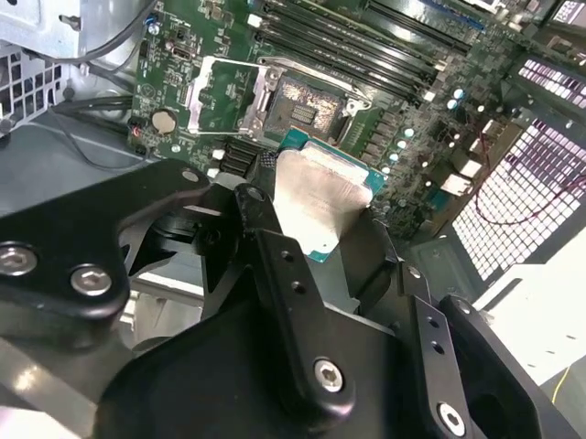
Which is at less depth: the surface at [484, 146] or the surface at [476, 16]?
The surface at [476, 16]
Which is at less depth: the surface at [542, 253] or the surface at [103, 33]?
The surface at [542, 253]
Which is at less depth: the surface at [434, 280] or the surface at [70, 257]?
The surface at [70, 257]
Is the gap between the camera and the surface at [229, 147] smaller than 14 centimeters?
No
Please give distance of the surface at [476, 16] from the surface at [434, 280]. [centimeters] No need to be exact.
20 centimeters
Measure how far the surface at [542, 253] and the surface at [484, 146] are from each other. [centimeters] No need to be exact.
12 centimeters
